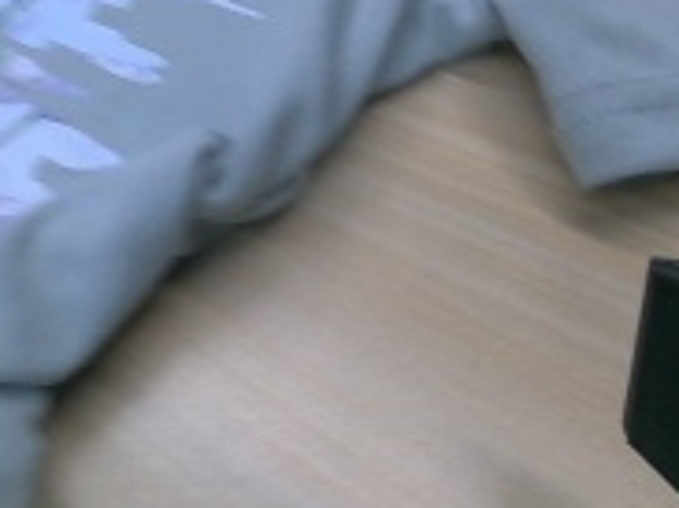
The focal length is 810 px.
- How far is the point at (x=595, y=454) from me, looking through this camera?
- Its depth is about 13.2 centimetres.
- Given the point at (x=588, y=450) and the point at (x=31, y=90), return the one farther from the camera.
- The point at (x=31, y=90) is further away.
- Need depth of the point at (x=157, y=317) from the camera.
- It's about 14.0 centimetres away.
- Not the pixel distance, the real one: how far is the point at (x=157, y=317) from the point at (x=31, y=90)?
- My estimate is 6.4 centimetres.
